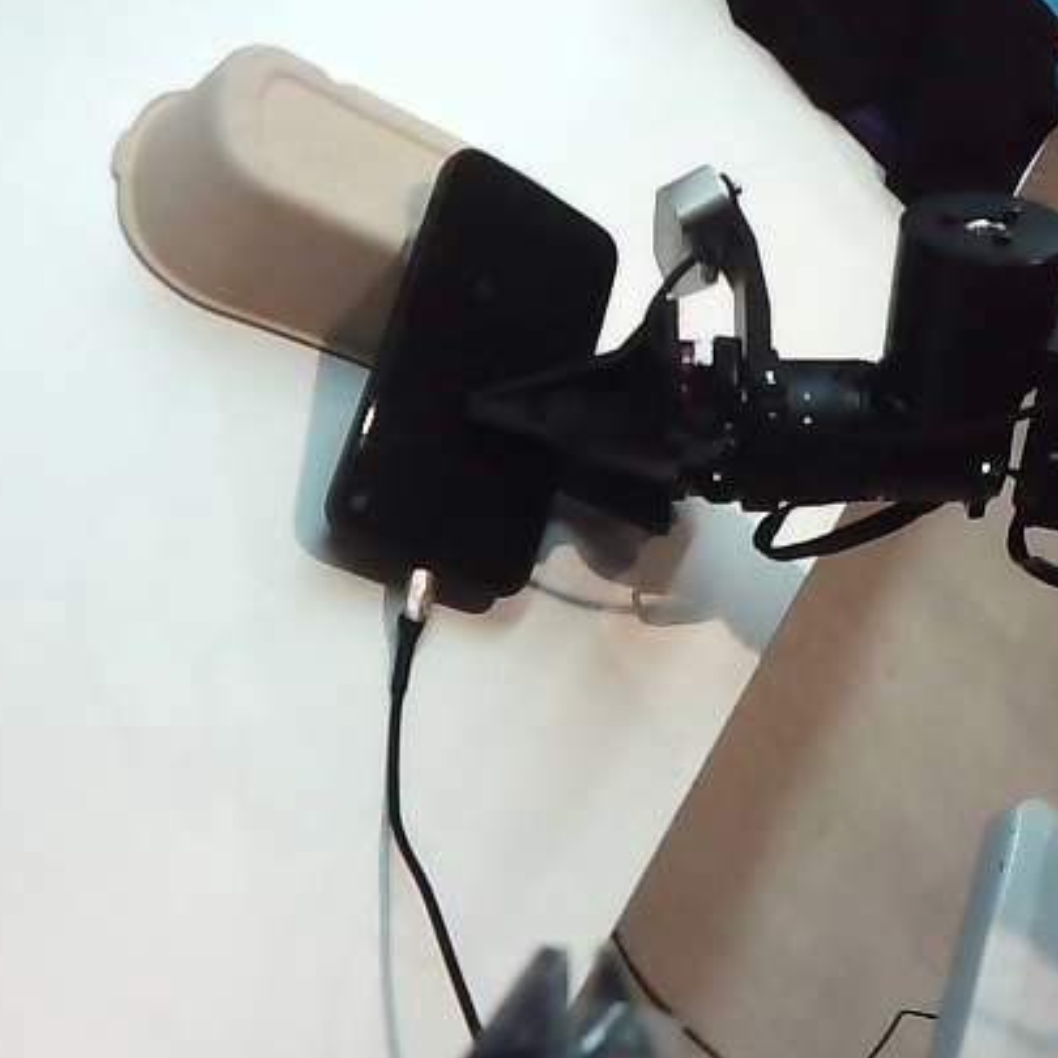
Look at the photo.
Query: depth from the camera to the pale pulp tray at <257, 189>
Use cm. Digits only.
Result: 41.9
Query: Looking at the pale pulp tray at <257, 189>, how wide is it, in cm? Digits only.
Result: 11.5
